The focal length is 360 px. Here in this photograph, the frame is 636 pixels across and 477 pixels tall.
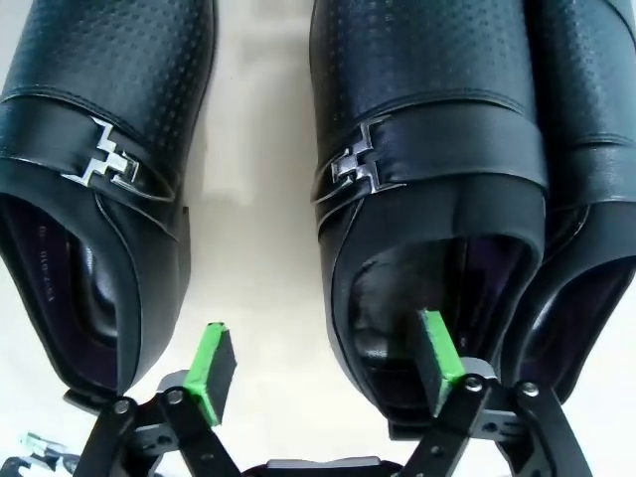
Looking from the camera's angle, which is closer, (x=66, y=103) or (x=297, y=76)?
(x=66, y=103)

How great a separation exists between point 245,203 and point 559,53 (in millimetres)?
171

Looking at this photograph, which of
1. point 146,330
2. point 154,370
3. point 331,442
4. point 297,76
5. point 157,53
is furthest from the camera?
point 331,442

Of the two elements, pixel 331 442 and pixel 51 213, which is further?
pixel 331 442

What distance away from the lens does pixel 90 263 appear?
6.43 inches

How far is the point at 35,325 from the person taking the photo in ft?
0.410

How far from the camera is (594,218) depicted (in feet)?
0.321

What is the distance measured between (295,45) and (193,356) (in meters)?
0.221

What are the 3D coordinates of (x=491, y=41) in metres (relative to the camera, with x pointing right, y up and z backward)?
(0.056, 0.068, -0.095)

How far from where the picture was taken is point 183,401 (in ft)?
0.299

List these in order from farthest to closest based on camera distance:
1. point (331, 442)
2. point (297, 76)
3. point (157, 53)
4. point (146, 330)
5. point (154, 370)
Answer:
point (331, 442) > point (154, 370) > point (297, 76) > point (146, 330) > point (157, 53)

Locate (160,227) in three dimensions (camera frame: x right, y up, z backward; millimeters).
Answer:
(-65, 9, -138)

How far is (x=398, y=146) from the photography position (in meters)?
0.101

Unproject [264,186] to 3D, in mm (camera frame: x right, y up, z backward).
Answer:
(-29, 33, -189)

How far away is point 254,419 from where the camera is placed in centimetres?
29.5

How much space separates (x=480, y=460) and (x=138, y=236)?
0.440 m

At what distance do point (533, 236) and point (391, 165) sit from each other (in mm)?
47

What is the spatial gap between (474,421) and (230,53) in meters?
0.177

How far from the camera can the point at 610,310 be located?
12.8cm

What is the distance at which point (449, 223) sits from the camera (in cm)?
9.4

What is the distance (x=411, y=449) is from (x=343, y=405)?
119mm

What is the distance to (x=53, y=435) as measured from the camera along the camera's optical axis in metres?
0.354

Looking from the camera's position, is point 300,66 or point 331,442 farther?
point 331,442
